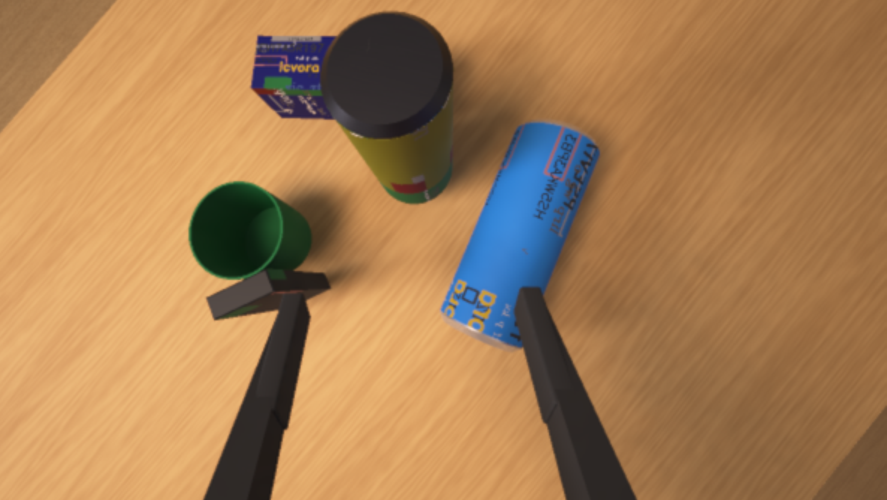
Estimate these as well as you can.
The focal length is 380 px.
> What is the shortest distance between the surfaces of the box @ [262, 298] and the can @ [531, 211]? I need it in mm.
79 millimeters
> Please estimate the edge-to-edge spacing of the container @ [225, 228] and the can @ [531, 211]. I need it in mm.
101 millimeters
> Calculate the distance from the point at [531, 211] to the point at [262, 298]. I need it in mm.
149 millimeters
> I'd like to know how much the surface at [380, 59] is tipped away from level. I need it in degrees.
0°
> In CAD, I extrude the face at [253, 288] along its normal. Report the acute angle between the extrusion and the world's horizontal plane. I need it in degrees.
90°
